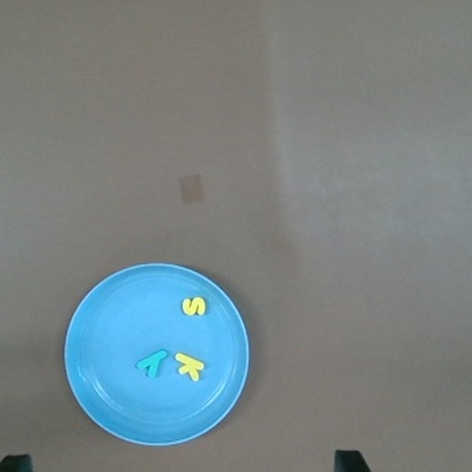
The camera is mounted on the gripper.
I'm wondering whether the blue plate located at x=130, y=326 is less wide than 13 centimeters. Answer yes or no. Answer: No.
